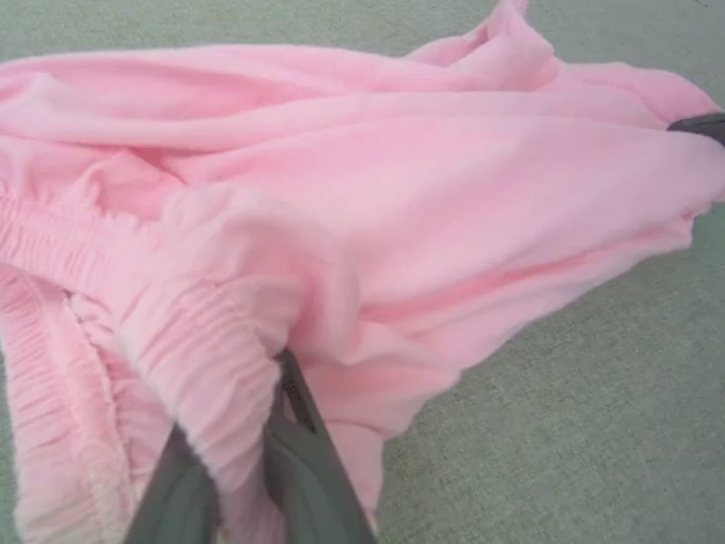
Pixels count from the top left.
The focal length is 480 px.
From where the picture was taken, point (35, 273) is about 12.1 centimetres away.
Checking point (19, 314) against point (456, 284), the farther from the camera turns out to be point (456, 284).
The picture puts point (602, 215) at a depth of 20.6 centimetres.
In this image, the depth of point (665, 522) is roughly 17.6 centimetres.
